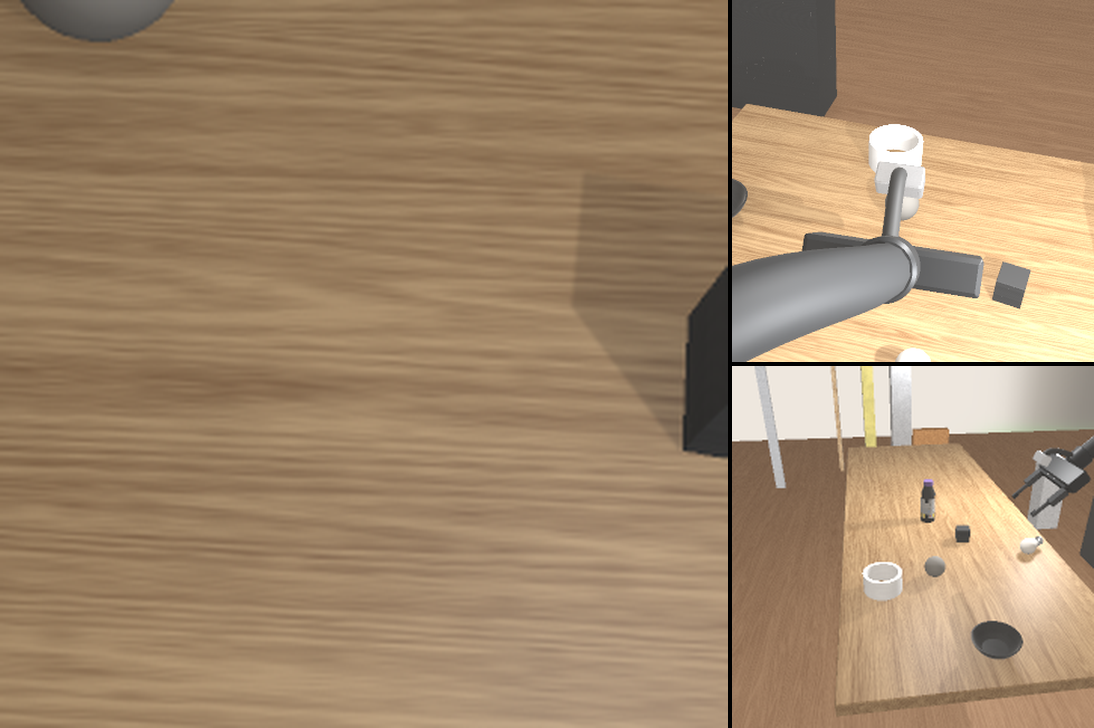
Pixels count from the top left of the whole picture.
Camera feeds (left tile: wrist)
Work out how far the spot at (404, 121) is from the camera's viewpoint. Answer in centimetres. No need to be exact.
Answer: 34 cm.
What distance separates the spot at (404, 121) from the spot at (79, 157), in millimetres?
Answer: 91 mm.
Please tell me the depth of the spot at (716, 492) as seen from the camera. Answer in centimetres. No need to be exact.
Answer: 30 cm.
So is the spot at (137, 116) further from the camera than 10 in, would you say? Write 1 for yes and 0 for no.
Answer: 1
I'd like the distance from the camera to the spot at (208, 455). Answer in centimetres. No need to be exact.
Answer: 28 cm.
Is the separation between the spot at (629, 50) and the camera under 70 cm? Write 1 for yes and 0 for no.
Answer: 1
